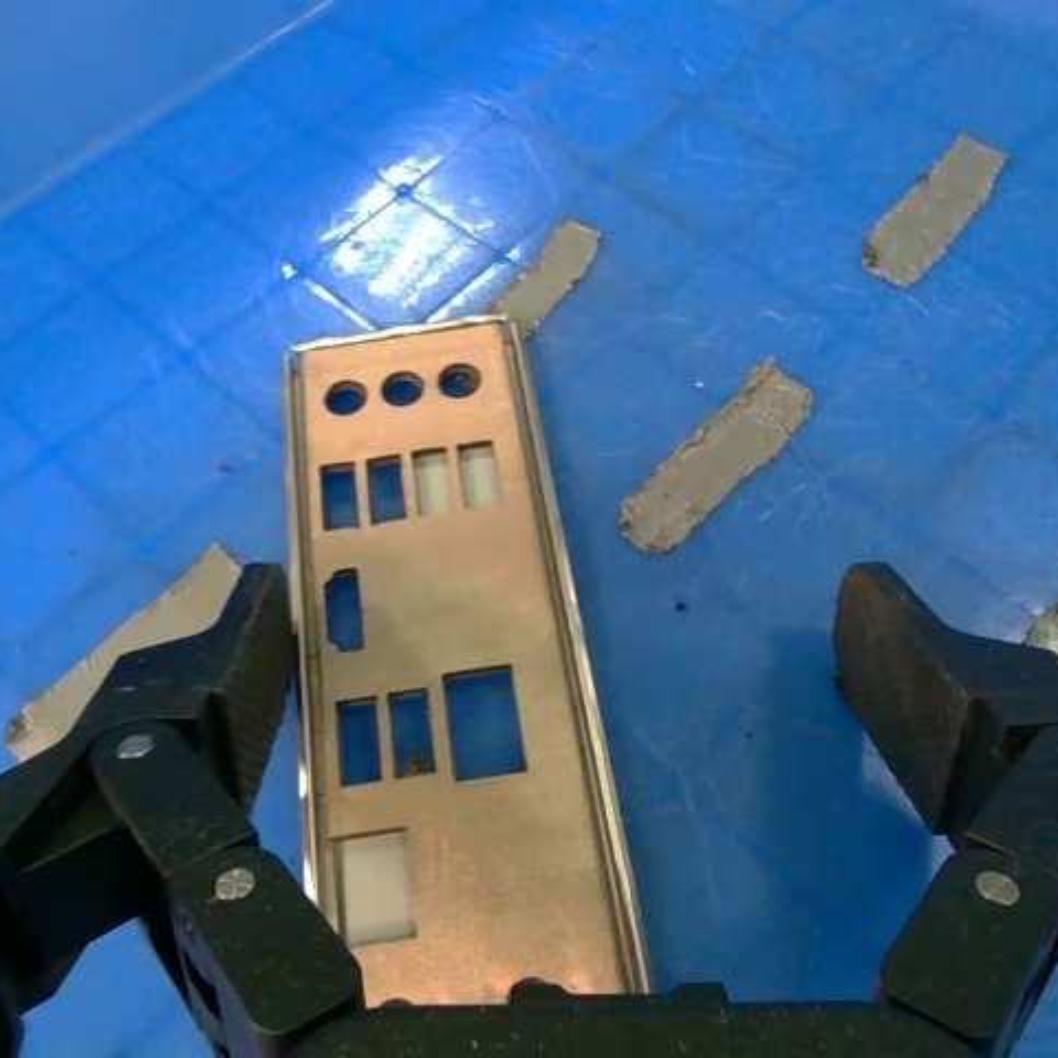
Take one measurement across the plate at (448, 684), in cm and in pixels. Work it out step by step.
Real span ≈ 4.7 cm
Opposite edges: (306, 693), (582, 649)
Span in pixels = √((582 - 306)² + (693 - 649)²) = 279 px
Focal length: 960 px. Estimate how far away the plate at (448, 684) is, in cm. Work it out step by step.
Distance = focal length · real span / span in pixels = 960 · 4.7 / 279 = 16.2 cm
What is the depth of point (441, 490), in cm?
17.9
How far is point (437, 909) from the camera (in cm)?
14.3
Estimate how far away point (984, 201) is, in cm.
20.3
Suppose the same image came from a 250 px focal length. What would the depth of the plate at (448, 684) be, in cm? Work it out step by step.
Distance = focal length · real span / span in pixels = 250 · 4.7 / 279 = 4.2 cm
